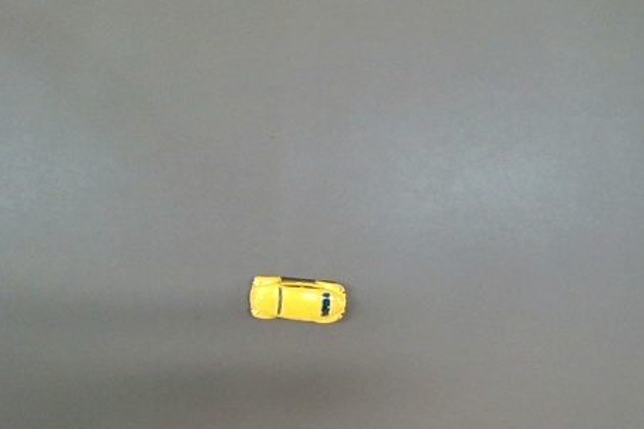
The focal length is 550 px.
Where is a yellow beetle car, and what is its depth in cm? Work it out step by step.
Location: (278, 296)
Endpoints: (249, 295), (345, 303)
Size in pixels = sqrt((345 - 249)^2 + (303 - 295)^2) = 96 px
Physical size: about 10.4 cm
Distance = focal length * physical size / size in pixels = 550 * 10.4 / 96 = 59.6 cm
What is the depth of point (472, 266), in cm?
61.4
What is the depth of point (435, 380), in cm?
62.6
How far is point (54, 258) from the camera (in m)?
0.614
